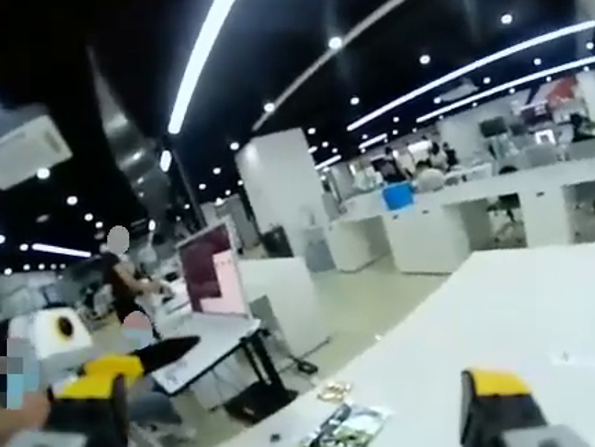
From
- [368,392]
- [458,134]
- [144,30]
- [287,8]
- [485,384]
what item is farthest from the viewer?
[458,134]

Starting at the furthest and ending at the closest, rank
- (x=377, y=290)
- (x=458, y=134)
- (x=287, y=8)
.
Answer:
1. (x=458, y=134)
2. (x=377, y=290)
3. (x=287, y=8)

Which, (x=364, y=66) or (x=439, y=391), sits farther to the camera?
(x=364, y=66)

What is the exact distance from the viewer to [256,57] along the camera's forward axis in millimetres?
2707

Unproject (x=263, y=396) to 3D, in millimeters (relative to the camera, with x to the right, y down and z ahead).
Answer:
(-214, 1072, 1547)

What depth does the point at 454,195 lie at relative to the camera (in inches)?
98.02

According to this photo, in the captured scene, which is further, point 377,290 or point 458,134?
point 458,134

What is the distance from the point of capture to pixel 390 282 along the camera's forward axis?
9.537ft

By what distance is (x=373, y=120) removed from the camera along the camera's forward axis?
18.439 ft

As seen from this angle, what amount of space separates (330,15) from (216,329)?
2.880 metres

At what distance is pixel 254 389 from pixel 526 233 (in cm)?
231.0

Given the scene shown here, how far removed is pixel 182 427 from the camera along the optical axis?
138.3 centimetres

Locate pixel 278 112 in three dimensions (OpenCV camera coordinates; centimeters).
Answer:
(-30.5, -180.9, 441.3)

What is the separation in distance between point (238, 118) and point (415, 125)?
149.44 inches

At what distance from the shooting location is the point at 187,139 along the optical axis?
4.045 metres

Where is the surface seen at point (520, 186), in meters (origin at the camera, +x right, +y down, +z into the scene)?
(1.825, -0.351, 1.836)

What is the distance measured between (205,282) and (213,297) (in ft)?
0.164

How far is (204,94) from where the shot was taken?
3082mm

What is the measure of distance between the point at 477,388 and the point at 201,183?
19.311 feet

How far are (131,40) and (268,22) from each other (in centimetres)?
123.3

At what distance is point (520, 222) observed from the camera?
2.763m

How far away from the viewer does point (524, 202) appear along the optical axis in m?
1.669

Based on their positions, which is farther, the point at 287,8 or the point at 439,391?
the point at 287,8
